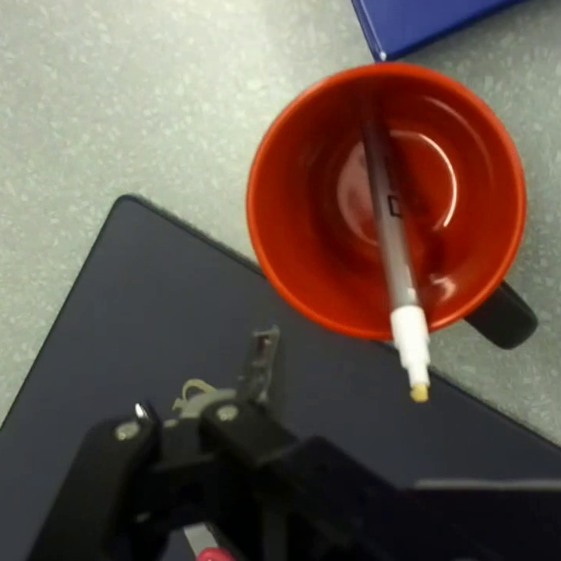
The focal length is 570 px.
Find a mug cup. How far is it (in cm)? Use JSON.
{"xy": [307, 227], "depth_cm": 23.5}
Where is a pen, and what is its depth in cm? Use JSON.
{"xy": [395, 249], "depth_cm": 19.6}
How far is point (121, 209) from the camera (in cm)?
28.1
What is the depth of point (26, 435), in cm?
30.2
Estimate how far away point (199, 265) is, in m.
0.28
